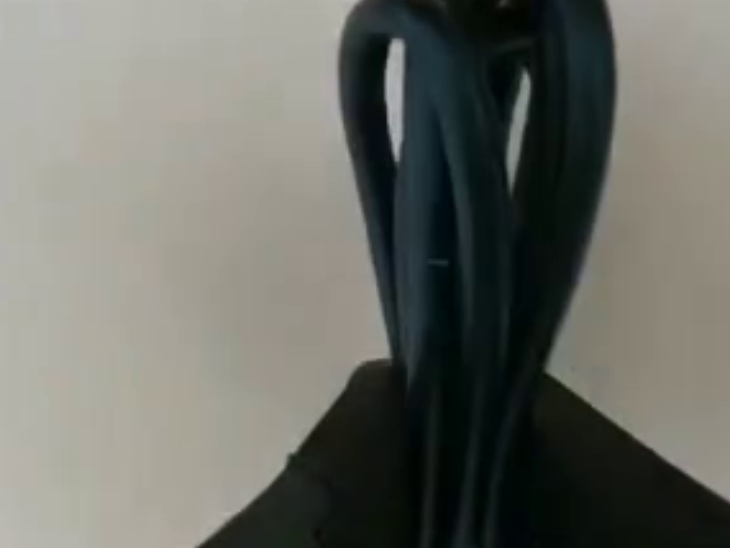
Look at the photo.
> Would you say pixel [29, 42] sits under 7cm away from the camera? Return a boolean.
false
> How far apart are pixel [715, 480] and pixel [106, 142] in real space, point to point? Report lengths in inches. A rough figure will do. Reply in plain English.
The real-world distance between pixel [715, 480] and pixel [106, 142] is approximately 4in.
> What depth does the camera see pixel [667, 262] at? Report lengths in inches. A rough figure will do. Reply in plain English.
The camera sees pixel [667, 262] at a depth of 5in.
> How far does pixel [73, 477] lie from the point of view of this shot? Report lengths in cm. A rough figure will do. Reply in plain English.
The camera sees pixel [73, 477] at a depth of 15cm.
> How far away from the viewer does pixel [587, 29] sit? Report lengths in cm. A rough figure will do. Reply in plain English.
The estimated depth of pixel [587, 29] from the camera is 9cm.
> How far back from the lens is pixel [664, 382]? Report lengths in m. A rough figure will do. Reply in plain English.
In this image, the depth of pixel [664, 382] is roughly 0.12m.
